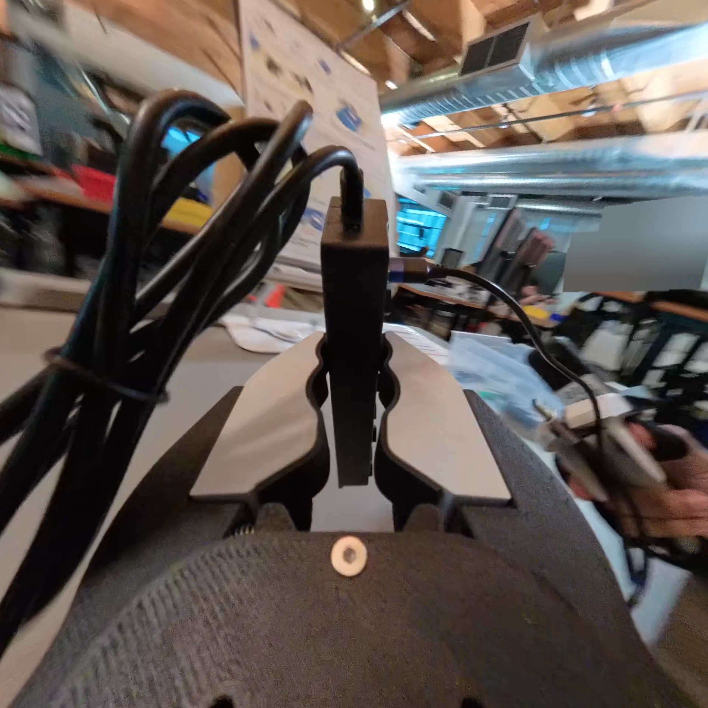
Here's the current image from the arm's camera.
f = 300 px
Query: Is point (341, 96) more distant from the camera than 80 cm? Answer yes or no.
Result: no
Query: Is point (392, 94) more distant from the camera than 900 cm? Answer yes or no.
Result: no
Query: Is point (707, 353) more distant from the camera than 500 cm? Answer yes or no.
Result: no
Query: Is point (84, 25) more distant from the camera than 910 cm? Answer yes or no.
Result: no
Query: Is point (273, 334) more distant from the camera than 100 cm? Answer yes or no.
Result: no
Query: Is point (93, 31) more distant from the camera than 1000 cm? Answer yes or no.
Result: no
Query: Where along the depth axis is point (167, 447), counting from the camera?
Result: Its depth is about 26 cm.
